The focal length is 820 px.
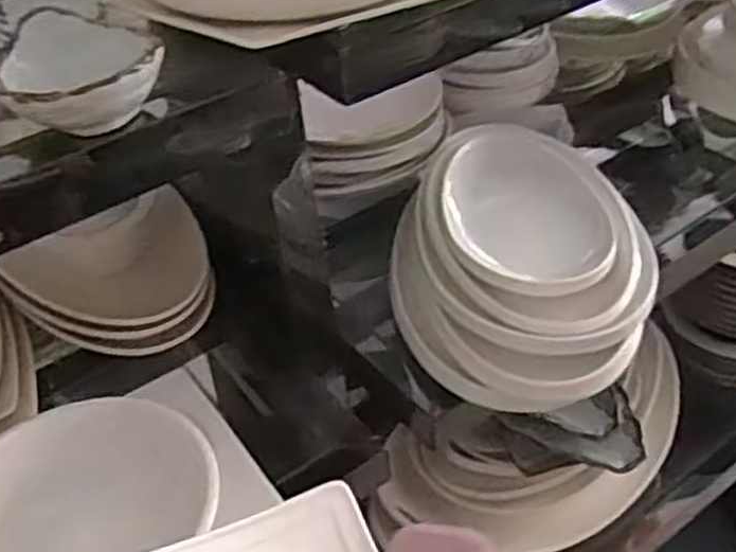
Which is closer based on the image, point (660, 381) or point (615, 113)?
point (660, 381)

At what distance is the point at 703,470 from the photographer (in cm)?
147.5

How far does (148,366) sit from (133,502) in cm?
28.6

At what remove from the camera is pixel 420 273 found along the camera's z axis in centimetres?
86.7

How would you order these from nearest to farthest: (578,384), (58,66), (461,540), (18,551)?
(461,540), (58,66), (18,551), (578,384)

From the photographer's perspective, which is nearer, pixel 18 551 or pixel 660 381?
pixel 18 551

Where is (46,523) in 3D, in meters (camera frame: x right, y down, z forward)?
(-0.271, 0.209, 0.692)

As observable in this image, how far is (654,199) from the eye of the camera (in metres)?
1.67

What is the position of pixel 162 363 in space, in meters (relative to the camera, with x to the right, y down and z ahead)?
(-0.243, 0.104, 0.973)

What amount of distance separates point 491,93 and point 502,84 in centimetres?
2.0

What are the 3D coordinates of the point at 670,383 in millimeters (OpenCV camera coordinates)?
(428, 151, 1172)

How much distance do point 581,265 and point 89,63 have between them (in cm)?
48.5

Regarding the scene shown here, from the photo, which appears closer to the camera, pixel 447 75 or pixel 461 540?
pixel 461 540

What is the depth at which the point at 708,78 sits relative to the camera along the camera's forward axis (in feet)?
4.45

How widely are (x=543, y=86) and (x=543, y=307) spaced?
20.98 inches

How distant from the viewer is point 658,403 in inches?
45.62

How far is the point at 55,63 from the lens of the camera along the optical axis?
1.840 ft

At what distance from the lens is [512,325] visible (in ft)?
2.63

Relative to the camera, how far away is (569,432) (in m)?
0.98

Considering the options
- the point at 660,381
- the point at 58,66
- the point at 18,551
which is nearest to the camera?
the point at 58,66

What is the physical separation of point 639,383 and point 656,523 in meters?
0.42

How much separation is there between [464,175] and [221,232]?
0.918ft

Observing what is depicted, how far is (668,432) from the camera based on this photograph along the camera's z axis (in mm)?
1155
